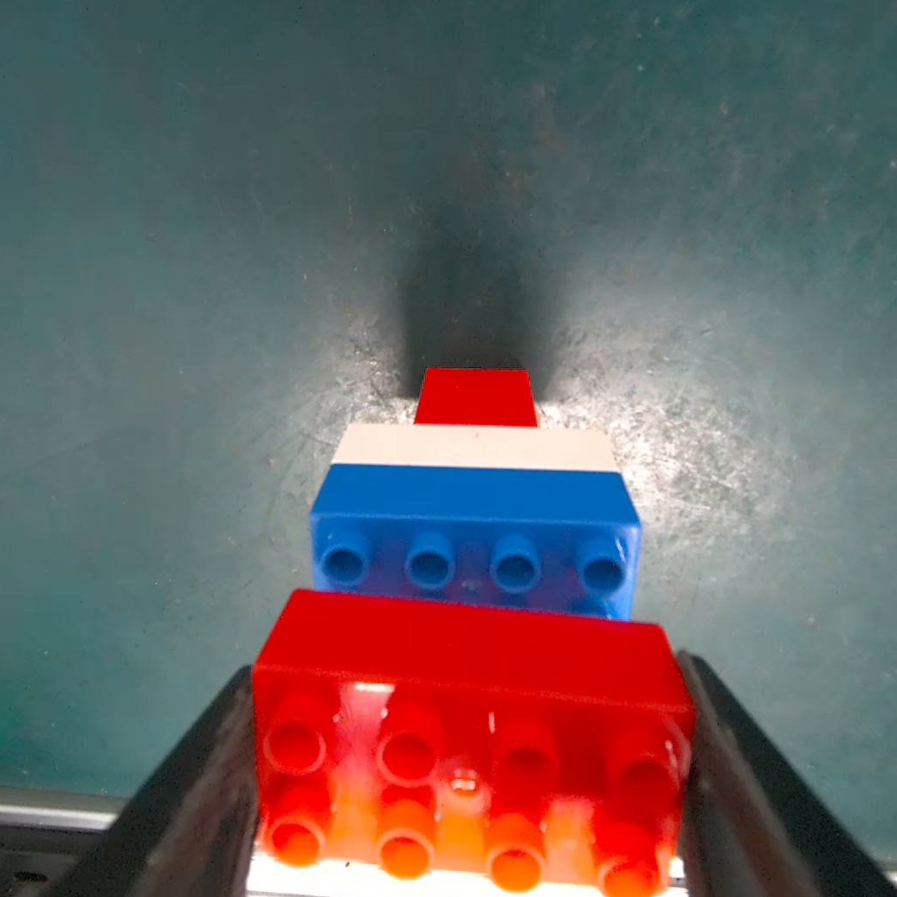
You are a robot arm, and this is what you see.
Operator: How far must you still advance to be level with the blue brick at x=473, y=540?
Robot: 22 mm
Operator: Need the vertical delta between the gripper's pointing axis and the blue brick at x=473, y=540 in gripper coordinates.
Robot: up 14 mm
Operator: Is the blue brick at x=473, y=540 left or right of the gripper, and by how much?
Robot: right 2 mm
